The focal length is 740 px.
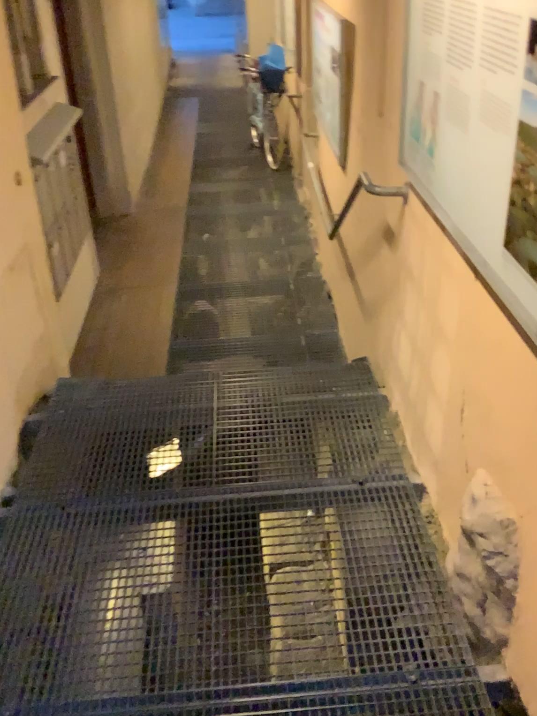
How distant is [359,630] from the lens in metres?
2.41

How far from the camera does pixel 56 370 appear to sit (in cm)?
415

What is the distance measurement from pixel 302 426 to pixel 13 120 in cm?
196

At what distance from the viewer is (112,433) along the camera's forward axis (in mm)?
3396

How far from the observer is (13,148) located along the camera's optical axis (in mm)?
3440

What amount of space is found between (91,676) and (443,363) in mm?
1570

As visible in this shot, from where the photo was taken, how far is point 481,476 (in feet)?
7.56

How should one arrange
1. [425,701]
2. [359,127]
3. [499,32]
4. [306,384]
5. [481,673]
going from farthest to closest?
[359,127], [306,384], [481,673], [425,701], [499,32]

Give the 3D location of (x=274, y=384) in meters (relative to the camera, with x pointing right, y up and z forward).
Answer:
(0.03, -0.13, 3.71)

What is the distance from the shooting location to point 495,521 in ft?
7.17

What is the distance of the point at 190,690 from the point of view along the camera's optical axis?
2.25 m

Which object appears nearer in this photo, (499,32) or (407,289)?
(499,32)

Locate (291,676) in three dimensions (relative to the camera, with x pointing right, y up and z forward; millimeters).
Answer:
(72, -972, 2268)

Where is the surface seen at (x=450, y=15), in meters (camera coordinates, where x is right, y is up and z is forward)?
(0.57, 1.08, 2.30)

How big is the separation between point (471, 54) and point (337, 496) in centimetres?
168

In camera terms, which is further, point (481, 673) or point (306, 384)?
point (306, 384)

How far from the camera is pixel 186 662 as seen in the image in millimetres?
2330

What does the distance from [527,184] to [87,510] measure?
2082 mm

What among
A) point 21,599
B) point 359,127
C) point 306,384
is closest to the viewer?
point 21,599

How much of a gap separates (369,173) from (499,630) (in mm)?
2765

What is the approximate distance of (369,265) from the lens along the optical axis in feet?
13.3

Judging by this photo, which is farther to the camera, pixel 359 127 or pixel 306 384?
pixel 359 127

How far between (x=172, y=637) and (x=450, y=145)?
1822mm
